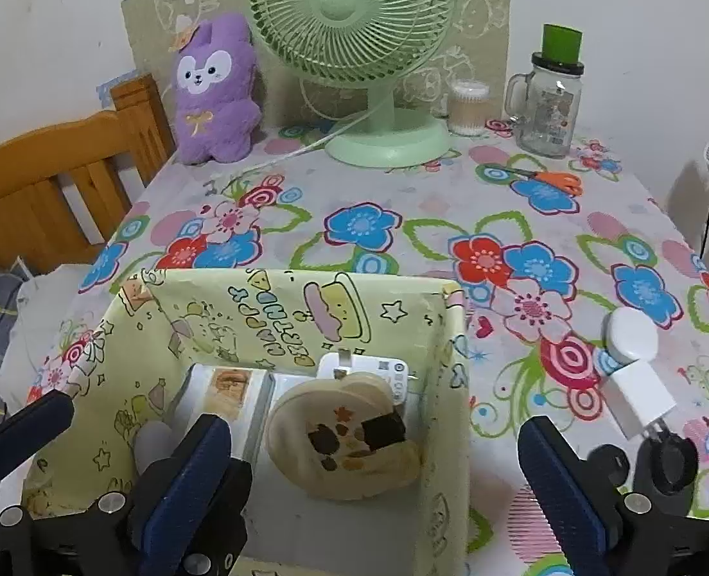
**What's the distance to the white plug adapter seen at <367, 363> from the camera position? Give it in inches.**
7.9 in

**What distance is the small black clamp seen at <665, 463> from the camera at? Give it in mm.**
178 mm

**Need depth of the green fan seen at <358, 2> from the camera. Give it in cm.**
29.7 cm

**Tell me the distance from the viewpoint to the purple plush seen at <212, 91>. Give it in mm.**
466 mm

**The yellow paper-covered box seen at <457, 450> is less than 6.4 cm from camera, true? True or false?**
false

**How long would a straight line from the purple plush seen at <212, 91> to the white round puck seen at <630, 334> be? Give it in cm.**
55.0 cm

